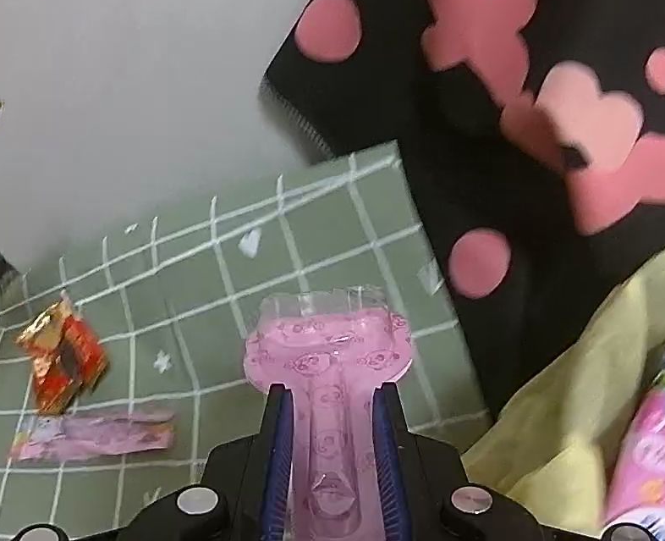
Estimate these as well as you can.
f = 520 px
less depth (point column 556, row 495 vs point column 192, row 309): Point column 556, row 495.
depth of point column 168, row 158: 34.8 cm.
closest between point column 602, row 375 and point column 186, row 171: Point column 602, row 375.
more distant: point column 362, row 59 or point column 365, row 339: Point column 362, row 59.
est. distance point column 186, row 171 to point column 556, row 495: 31.2 cm.
